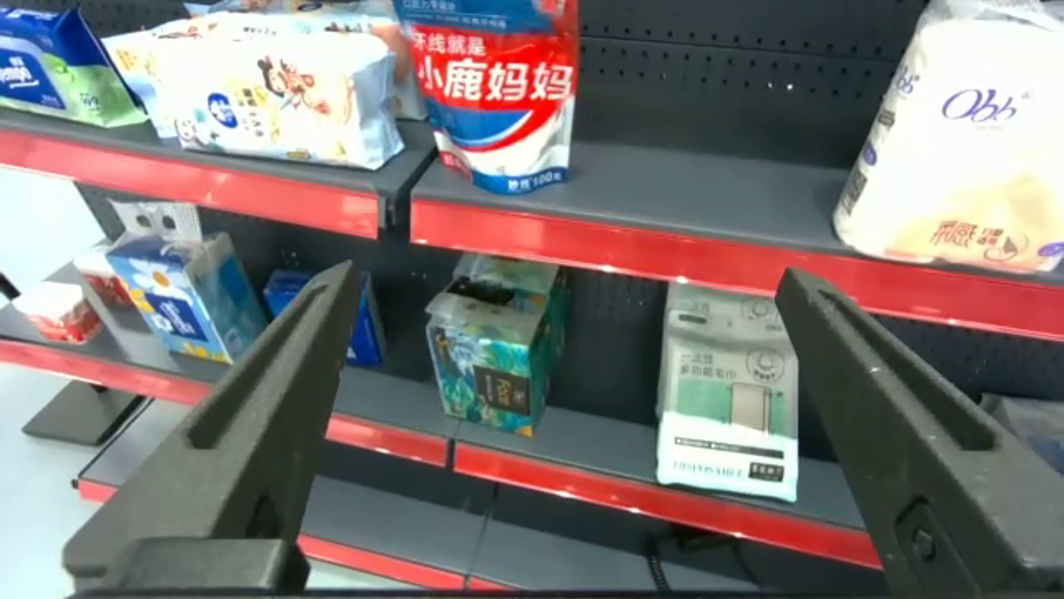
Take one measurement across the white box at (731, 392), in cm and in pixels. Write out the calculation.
Actual size ≈ 17.6 cm
Opposite edges: (659, 390), (797, 394)
Size in the image = √((797 - 659)² + (394 - 390)²) = 138 px
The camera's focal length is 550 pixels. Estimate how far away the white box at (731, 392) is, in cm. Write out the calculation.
Distance from the camera = focal length · actual size / size in the image = 550 · 17.6 / 138 = 70.1 cm
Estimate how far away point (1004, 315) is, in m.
0.417
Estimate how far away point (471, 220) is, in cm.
48.1
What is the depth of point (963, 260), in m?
0.414
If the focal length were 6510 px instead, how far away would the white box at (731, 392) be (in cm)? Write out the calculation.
Distance from the camera = focal length · actual size / size in the image = 6510 · 17.6 / 138 = 830.3 cm
